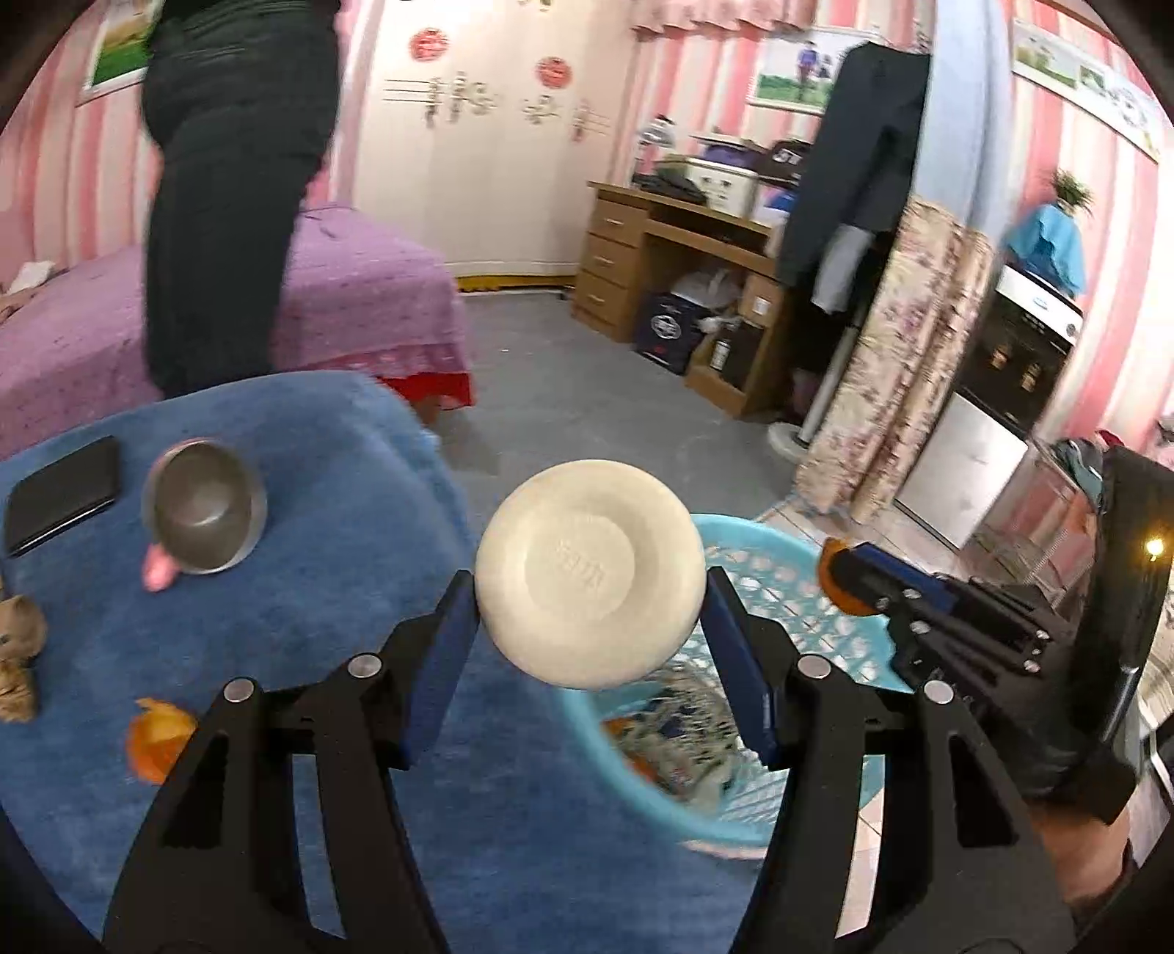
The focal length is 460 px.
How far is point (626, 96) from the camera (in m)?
2.14
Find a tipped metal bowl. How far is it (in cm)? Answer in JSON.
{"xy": [206, 516], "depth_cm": 22.3}
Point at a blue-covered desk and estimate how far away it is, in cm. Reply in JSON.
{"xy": [309, 588], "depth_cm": 21.3}
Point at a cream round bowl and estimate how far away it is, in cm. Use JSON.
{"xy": [591, 573], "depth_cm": 10.3}
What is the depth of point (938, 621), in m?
0.11
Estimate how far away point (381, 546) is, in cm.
25.2
